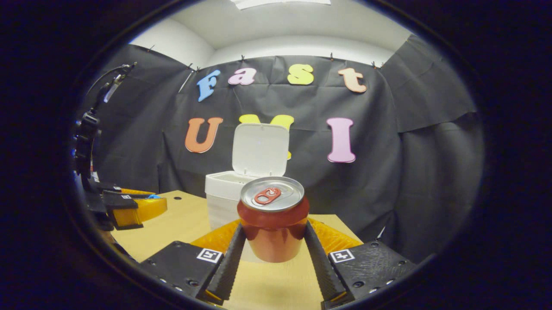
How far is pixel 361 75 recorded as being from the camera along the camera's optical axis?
699mm

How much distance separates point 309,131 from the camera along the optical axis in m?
0.779

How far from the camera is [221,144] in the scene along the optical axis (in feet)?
2.793

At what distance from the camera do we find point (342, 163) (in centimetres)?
71.8

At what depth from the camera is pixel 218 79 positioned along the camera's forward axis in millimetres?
929

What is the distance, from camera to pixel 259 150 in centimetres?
46.4

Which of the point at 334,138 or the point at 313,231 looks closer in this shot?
the point at 313,231

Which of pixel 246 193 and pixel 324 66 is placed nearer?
pixel 246 193

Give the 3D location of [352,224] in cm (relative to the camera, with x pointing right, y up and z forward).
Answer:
(47.1, -47.3, 68.7)

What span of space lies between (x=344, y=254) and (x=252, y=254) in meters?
0.345

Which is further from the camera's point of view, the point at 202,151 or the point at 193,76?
the point at 193,76

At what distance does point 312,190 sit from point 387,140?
1.997ft

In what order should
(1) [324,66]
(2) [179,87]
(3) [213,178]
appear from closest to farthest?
(3) [213,178]
(1) [324,66]
(2) [179,87]

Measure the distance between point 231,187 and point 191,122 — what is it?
951 millimetres

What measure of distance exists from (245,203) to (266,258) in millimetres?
86

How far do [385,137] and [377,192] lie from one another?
15.18 inches

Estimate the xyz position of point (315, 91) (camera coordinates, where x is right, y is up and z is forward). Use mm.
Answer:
(249, 516, 798)

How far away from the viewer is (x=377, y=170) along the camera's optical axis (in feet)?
2.186

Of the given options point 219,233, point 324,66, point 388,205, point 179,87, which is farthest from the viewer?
point 179,87

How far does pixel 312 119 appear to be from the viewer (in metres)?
0.783

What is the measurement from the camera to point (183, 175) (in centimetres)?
85.7

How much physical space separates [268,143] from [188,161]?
745mm

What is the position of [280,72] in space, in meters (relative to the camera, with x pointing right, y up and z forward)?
(0.020, 0.754, 0.853)
